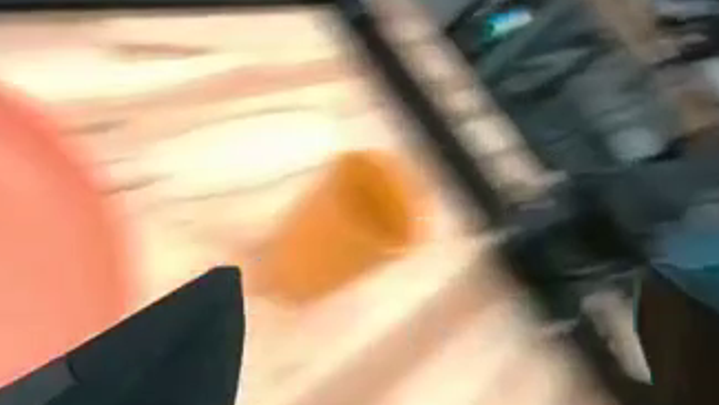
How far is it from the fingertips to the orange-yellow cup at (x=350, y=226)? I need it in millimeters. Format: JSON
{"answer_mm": 331}
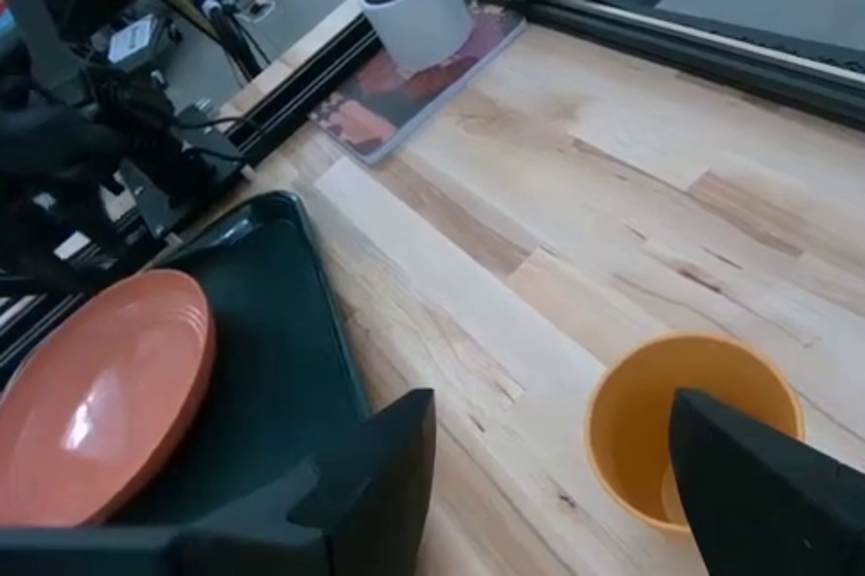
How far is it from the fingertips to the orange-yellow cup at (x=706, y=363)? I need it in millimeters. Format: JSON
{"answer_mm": 156}
